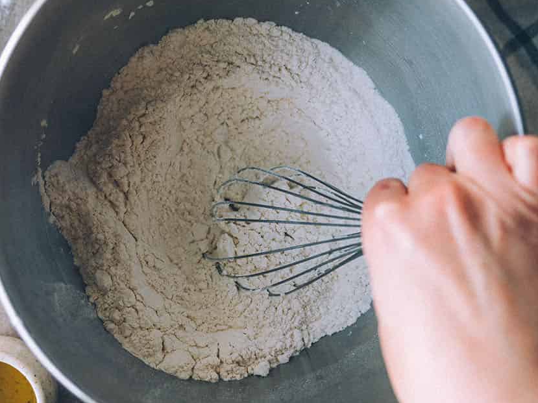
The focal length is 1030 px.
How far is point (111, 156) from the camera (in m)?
0.46
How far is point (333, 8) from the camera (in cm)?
45.7
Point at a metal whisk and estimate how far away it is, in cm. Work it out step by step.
Position in the image: (289, 217)
Endpoints: (211, 217), (359, 229)
Apparent size = √((359 − 211)² + (229 − 217)²) = 148 px
True size ≈ 6.8 cm
Distance = focal length × true size ÷ apparent size = 1030 × 6.8 ÷ 148 = 47.3 cm
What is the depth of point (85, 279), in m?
0.46
